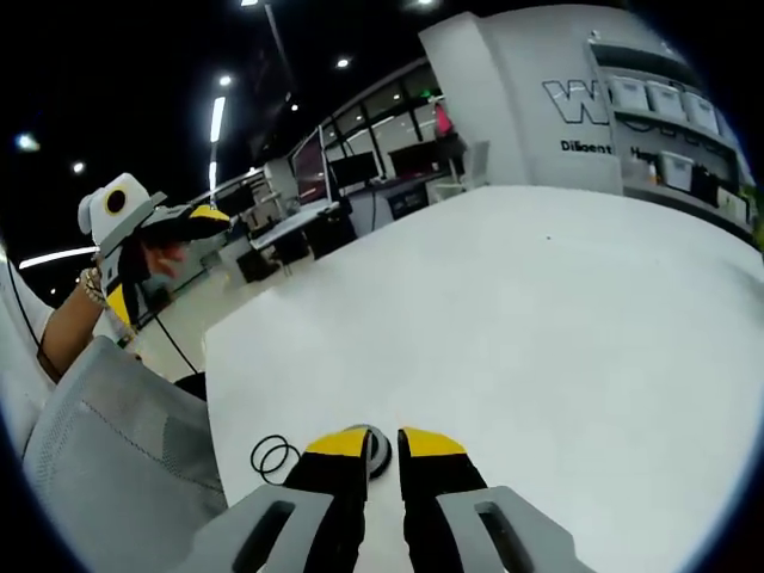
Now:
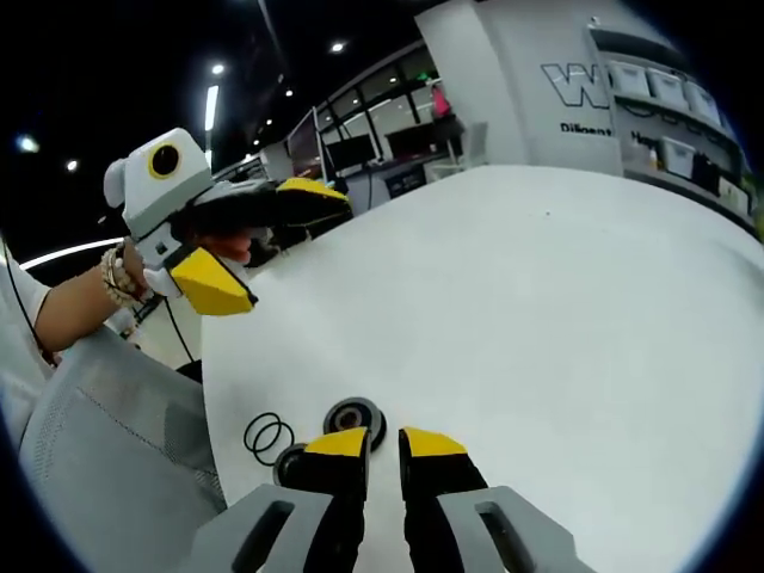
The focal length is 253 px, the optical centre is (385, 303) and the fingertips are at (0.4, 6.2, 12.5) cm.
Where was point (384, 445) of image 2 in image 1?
[389, 470]
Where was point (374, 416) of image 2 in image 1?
[380, 443]
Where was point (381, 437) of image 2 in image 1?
[386, 463]
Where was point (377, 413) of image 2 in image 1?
[383, 440]
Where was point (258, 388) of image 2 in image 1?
[262, 406]
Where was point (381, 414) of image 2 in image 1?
[387, 441]
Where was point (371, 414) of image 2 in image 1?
[378, 442]
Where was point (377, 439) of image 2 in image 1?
[383, 465]
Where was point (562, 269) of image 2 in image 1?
[563, 293]
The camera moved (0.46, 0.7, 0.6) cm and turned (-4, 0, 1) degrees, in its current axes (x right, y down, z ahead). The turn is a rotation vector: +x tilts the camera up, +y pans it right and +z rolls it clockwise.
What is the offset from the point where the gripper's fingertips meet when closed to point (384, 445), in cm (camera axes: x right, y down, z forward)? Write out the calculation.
Match in image 1: (389, 470)
Lens distortion: too large to triangulate
Depth by eye ≈ 15.3 cm
Right of the camera ≈ -0.1 cm
Down from the camera ≈ 9.7 cm
Offset = (right, down, depth) − fingertips = (-0.1, 9.7, 15.3) − (0.4, 6.2, 12.5) = (-0.5, 3.5, 2.8) cm
Between the fingers? no
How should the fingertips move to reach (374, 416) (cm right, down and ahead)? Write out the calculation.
Match in image 1: (380, 443)
Lens distortion: too large to triangulate
Depth by eye ≈ 15.4 cm
Right of the camera ≈ -0.7 cm
Down from the camera ≈ 7.4 cm
Offset = (right, down, depth) − fingertips = (-0.7, 7.4, 15.4) − (0.4, 6.2, 12.5) = (-1.1, 1.2, 2.9) cm
Between the fingers? no
